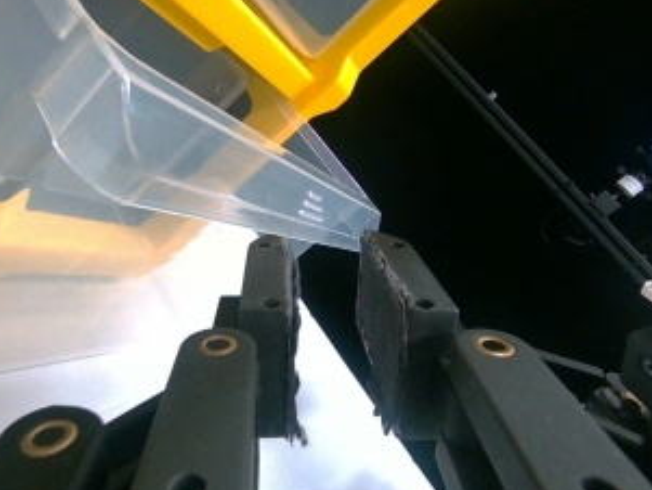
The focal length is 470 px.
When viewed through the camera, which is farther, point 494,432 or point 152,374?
point 152,374

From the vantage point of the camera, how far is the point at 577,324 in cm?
117.6

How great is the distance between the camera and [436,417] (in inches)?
3.21

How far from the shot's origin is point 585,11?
3.837 ft

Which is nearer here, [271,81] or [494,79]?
[271,81]

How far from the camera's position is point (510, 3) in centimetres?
119.7

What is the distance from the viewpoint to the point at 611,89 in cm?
116.7

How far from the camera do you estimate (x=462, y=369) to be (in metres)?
0.07

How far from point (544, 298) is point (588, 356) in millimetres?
161

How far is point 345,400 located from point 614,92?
3.878ft

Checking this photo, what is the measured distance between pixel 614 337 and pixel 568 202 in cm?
32.8

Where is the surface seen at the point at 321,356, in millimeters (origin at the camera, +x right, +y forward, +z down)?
(-4, 320, 76)

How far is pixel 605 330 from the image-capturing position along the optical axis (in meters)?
1.15

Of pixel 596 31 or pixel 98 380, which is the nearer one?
pixel 98 380

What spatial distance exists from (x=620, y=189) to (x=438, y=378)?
1.28 metres

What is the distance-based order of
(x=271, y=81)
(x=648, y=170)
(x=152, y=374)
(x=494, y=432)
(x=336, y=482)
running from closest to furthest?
1. (x=494, y=432)
2. (x=271, y=81)
3. (x=152, y=374)
4. (x=336, y=482)
5. (x=648, y=170)

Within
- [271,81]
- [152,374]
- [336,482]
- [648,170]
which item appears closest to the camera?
[271,81]

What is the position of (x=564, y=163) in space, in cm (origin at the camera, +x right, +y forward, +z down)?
(57.7, 119.5, -19.8)

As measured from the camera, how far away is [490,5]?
1.21m

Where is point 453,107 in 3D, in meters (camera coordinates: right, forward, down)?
(0.323, 1.230, -0.352)

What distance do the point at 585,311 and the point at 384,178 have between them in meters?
0.58

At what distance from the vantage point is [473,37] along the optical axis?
4.002ft

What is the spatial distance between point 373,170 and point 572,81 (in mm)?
518
